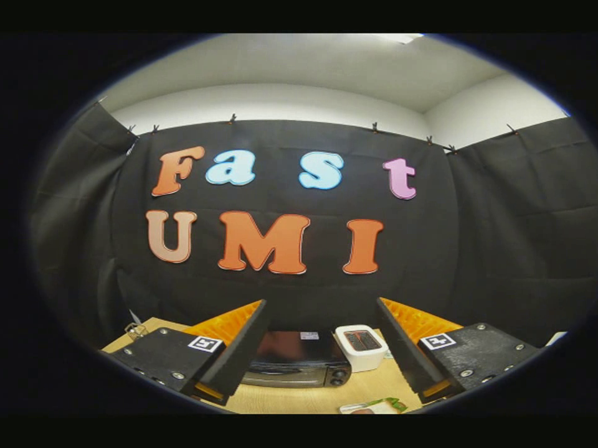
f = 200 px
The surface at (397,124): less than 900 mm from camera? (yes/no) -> No
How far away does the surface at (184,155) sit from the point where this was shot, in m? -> 0.862 m
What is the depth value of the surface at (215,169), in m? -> 0.856 m
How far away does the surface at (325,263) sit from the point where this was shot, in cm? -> 81.9 cm
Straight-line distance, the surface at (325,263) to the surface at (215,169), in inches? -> 27.1 in
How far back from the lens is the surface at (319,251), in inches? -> 32.4 in
